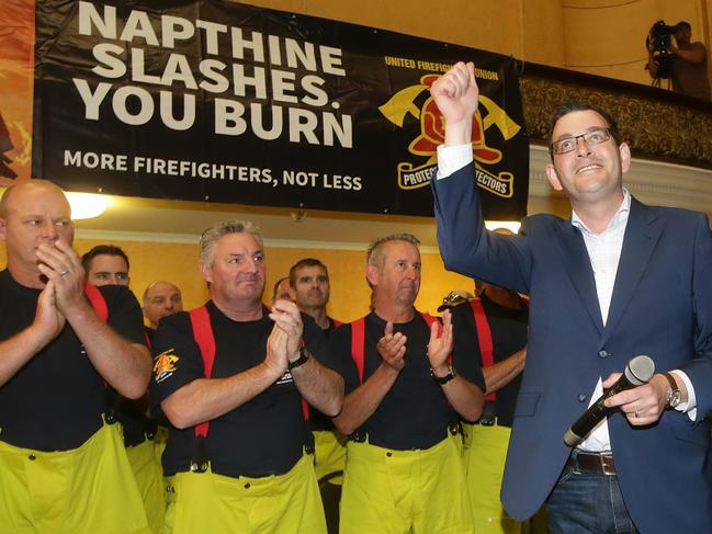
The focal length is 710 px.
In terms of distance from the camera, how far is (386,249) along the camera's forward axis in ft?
12.1

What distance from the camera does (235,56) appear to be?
4902mm

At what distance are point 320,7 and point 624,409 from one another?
7.83 meters

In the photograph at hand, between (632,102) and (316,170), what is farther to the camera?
(632,102)

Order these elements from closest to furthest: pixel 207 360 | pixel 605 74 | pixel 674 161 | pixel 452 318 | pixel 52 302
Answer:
pixel 52 302, pixel 207 360, pixel 452 318, pixel 674 161, pixel 605 74

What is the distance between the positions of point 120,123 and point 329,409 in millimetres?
2505

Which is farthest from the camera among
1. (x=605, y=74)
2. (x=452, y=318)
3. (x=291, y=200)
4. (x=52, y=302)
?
(x=605, y=74)

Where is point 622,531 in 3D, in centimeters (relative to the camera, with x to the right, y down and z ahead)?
(70, 69, 186)

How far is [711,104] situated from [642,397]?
25.5 ft

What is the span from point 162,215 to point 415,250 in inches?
143

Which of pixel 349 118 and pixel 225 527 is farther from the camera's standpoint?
pixel 349 118

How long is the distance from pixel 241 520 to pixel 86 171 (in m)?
2.53

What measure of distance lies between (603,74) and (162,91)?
29.6ft

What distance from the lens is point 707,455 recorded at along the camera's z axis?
1858 mm

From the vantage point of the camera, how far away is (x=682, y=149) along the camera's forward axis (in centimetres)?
765

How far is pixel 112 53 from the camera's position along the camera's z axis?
4484 mm

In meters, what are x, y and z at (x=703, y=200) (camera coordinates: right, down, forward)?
(4.00, -0.77, 8.18)

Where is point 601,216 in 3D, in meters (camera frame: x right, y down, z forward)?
(0.70, -0.14, 2.03)

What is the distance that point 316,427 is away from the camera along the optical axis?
4.10 metres

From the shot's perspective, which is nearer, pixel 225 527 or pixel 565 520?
pixel 565 520

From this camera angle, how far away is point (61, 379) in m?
2.63

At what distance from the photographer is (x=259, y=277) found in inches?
119

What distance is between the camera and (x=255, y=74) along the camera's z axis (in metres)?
4.92
